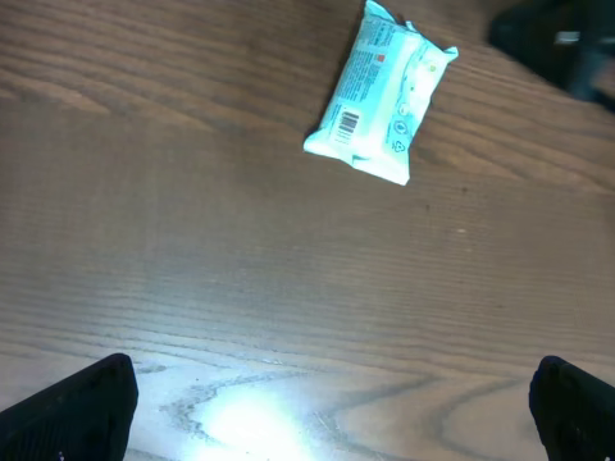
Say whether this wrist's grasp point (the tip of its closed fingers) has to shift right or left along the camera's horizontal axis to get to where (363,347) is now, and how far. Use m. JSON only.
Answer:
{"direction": "right", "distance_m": 0.042}

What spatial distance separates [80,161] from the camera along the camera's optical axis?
0.31 m

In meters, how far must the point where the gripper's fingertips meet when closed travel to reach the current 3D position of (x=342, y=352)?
0.25

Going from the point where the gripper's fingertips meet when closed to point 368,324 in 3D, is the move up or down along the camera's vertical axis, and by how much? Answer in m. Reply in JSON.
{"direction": "down", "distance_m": 0.044}

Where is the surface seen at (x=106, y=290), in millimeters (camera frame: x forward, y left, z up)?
(311, 146, -44)

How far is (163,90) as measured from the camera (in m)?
0.32

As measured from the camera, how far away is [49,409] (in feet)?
0.24

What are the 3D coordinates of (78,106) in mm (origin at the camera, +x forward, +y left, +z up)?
(310, 165, 90)

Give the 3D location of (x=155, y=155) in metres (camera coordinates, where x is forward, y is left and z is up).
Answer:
(0.318, 0.113, 0.056)

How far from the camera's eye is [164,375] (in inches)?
12.47

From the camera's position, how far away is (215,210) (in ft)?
1.06

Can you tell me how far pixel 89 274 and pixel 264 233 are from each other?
0.13 meters

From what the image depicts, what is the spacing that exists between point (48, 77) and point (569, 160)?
0.44 m

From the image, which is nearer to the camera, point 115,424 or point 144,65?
point 115,424

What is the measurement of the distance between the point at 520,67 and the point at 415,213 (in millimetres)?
169

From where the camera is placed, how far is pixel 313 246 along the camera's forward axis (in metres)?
0.34

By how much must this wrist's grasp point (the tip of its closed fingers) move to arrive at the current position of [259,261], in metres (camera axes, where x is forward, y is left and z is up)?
(0.233, 0.042, 0.010)

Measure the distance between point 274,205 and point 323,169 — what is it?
0.05m

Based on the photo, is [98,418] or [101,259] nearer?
[98,418]

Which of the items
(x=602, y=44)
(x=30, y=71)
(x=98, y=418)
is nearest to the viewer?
(x=98, y=418)

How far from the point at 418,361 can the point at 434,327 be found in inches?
1.28

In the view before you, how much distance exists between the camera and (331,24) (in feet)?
1.11

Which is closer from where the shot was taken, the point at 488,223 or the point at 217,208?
the point at 217,208

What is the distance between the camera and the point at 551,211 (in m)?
0.37

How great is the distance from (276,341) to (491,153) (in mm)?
246

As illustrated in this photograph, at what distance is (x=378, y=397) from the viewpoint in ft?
1.12

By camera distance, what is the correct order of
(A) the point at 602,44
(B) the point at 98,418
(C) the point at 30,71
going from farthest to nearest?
(C) the point at 30,71, (A) the point at 602,44, (B) the point at 98,418
